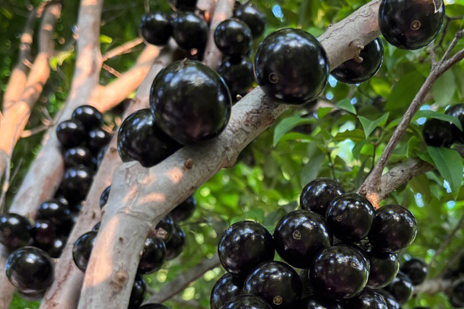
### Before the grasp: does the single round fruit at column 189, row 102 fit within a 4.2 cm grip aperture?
yes

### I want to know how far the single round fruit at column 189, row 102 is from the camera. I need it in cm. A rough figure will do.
24 cm or so.

